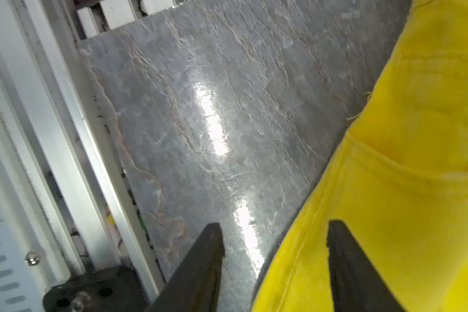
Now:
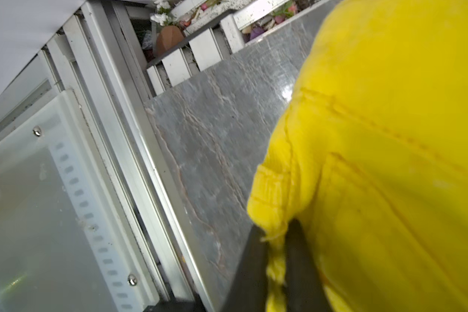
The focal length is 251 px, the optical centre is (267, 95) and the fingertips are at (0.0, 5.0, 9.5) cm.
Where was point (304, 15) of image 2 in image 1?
out of view
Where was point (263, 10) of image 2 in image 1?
out of view
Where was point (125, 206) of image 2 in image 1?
[30, 169]
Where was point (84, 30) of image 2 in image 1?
out of view
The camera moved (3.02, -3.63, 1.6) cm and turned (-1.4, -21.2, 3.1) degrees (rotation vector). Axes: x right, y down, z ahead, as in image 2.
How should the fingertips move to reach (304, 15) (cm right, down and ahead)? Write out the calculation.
In image 1: out of view, so can't triangulate
Estimated depth ≈ 11.9 cm
Right of the camera ≈ 1.7 cm
Down from the camera ≈ -3.5 cm
From the fingertips = (right, down, depth) - fingertips = (1.7, -3.5, 11.9) - (0.0, 5.0, 9.5) = (1.7, -8.5, 2.4) cm
Between the fingers? no
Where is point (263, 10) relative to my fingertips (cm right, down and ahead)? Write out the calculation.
In image 1: out of view, so can't triangulate
Estimated depth ≈ 14.5 cm
Right of the camera ≈ -0.2 cm
Down from the camera ≈ -4.6 cm
From the fingertips = (right, down, depth) - fingertips = (-0.2, -4.6, 14.5) - (0.0, 5.0, 9.5) = (-0.2, -9.6, 5.0) cm
Between the fingers? no
